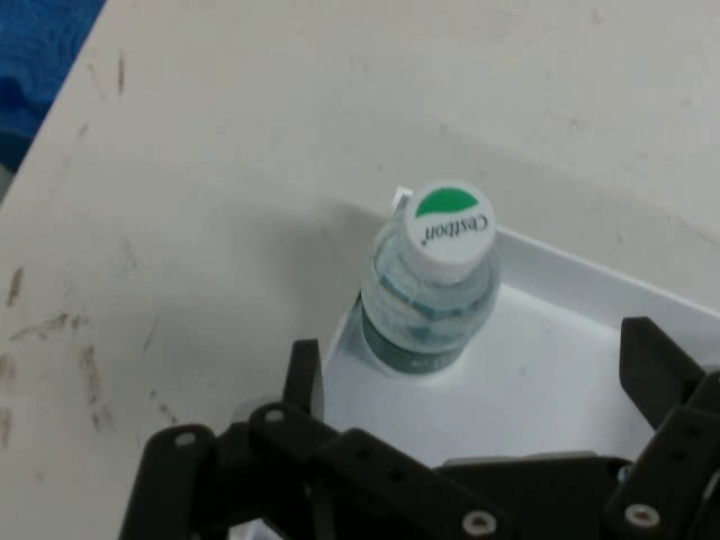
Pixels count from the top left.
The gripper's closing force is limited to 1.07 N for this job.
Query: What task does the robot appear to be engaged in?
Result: The robot appears to be picking up a bottle from a container or placing it there.
Query: Which has the larger depth value, the box at (563,339) or the bottle at (433,282)? Answer in a sentence.
Result: When the box at (563,339) and the bottle at (433,282) are compared by camera distance, the farther is the box.
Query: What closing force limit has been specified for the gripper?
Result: The gripper's closing force is limited to 1.07 N.
Query: Is pixel (194,456) less than 23 cm from the camera?
Result: yes
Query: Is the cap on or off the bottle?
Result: On the bottle
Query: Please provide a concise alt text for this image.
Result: A clear bottle with a white and green cap stands in the corner of a white tray, with black gripper fingers in the foreground.
